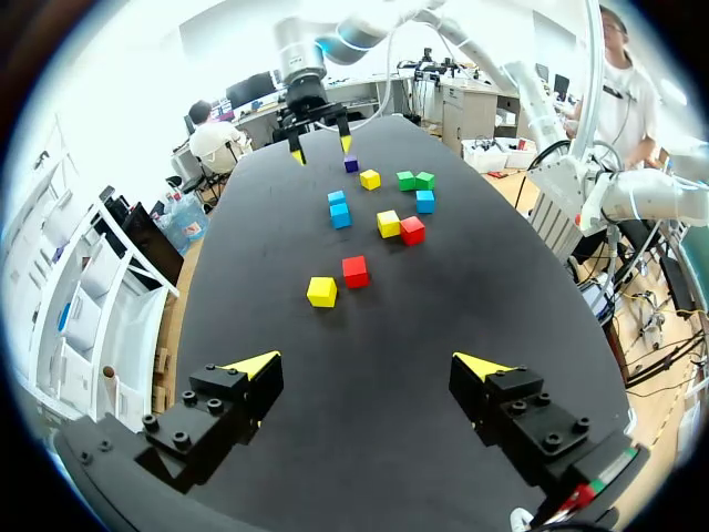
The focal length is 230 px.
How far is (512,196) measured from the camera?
60.89 inches

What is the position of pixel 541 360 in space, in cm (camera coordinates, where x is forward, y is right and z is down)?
(22.1, 22.6, 11.5)

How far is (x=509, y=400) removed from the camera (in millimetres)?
61

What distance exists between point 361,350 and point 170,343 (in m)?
1.651

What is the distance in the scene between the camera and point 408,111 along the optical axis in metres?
2.437

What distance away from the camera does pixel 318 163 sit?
59.7 cm

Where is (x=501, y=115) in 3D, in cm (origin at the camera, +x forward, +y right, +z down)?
(164.7, 135.5, -155.4)

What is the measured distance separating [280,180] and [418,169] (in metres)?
0.362

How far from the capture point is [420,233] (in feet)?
1.160

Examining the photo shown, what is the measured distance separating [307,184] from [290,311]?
346mm

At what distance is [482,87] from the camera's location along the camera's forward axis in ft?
4.571

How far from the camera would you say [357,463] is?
18.9 cm

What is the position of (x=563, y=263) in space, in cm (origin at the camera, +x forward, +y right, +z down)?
(63.8, 73.7, -3.1)

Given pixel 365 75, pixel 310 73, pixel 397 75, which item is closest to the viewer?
pixel 310 73

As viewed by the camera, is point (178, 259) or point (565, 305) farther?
point (178, 259)

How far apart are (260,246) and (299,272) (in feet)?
0.394

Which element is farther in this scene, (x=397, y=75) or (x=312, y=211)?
(x=397, y=75)

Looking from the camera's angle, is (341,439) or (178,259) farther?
(178,259)

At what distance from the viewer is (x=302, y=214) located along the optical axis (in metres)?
0.457

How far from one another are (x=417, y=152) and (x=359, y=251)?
383 mm

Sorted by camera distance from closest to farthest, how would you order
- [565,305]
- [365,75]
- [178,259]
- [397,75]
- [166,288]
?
[565,305] < [166,288] < [178,259] < [397,75] < [365,75]

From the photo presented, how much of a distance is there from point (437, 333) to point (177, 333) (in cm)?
170.0

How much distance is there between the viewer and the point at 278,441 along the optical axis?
208 millimetres
